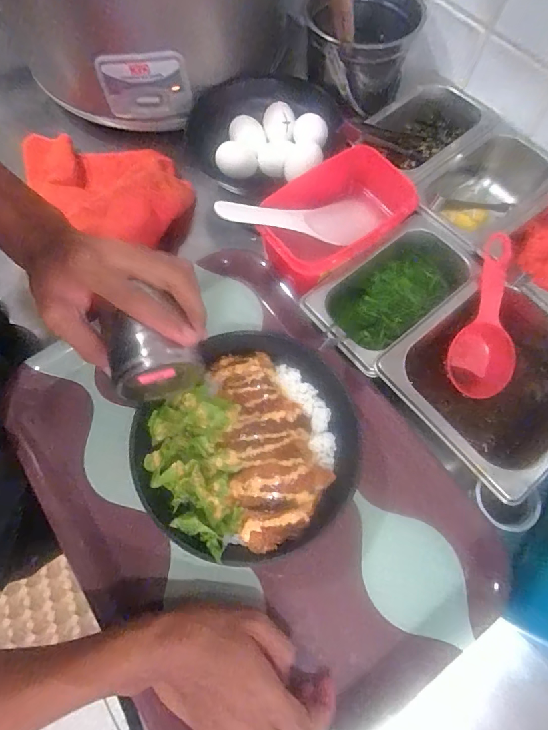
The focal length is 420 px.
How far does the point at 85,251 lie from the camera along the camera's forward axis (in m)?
0.283

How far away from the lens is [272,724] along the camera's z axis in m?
0.301

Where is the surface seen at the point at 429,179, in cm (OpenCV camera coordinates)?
(17.1, -20.5, 46.5)

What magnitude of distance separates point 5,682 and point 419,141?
661mm

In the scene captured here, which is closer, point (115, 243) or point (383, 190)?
point (115, 243)

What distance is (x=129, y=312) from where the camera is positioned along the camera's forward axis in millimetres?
282

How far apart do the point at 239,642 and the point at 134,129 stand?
0.584 meters

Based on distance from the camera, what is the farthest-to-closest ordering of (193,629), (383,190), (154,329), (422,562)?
(383,190) → (422,562) → (193,629) → (154,329)

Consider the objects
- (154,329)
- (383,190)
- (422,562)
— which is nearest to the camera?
(154,329)

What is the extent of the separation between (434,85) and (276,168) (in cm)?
22.2

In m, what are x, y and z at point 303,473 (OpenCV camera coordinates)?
(0.023, 0.086, 0.339)

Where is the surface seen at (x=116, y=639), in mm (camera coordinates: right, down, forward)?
(-111, 192, 301)

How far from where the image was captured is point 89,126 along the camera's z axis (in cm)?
57.1

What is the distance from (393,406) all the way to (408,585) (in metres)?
0.159

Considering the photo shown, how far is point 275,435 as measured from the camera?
1.156 ft

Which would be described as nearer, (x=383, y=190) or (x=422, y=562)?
(x=422, y=562)

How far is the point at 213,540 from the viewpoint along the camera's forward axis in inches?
12.49

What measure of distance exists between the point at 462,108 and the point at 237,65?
284 millimetres

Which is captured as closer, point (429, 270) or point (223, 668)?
point (223, 668)

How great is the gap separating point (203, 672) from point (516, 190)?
59.1 centimetres

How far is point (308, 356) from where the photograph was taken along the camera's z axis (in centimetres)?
36.5

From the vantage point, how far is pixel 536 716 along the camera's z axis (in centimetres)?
35.5

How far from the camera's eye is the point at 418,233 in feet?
1.454
